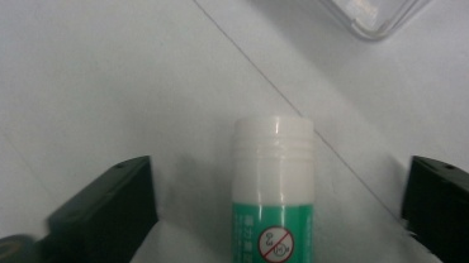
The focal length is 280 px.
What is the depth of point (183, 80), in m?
0.11
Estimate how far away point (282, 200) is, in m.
0.08
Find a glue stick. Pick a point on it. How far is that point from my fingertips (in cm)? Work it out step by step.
Where the fingertips would meet: at (274, 167), depth ≈ 11.2 cm
Glue stick: at (273, 209), depth ≈ 7.6 cm
Forward = object depth - fingertip depth = 7.6 - 11.2 = -3.6 cm
Right of the fingertips ≈ -0.3 cm
Down from the fingertips ≈ 1.0 cm
Distance = √(forward² + right² + down²) = √((-3.6)² + (-0.3)² + 1.0²) = 3.7 cm
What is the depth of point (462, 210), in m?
0.06
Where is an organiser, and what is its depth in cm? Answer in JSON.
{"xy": [372, 15], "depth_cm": 10.7}
